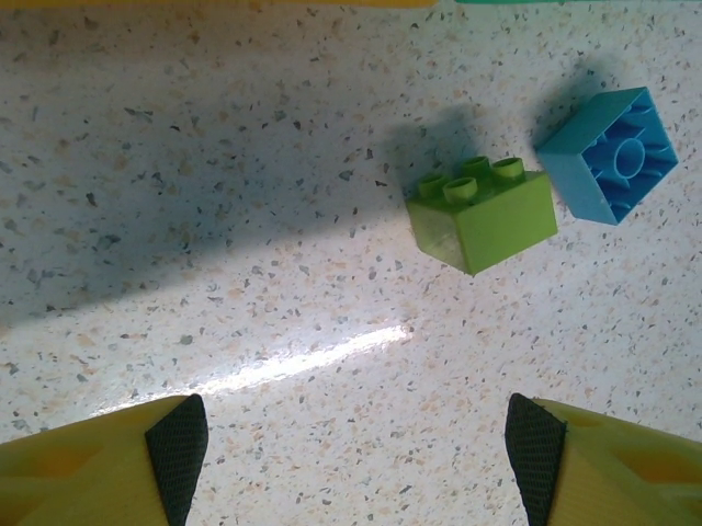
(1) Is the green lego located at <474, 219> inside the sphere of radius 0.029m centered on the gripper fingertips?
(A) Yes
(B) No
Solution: B
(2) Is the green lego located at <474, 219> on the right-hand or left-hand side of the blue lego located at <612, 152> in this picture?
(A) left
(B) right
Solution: A
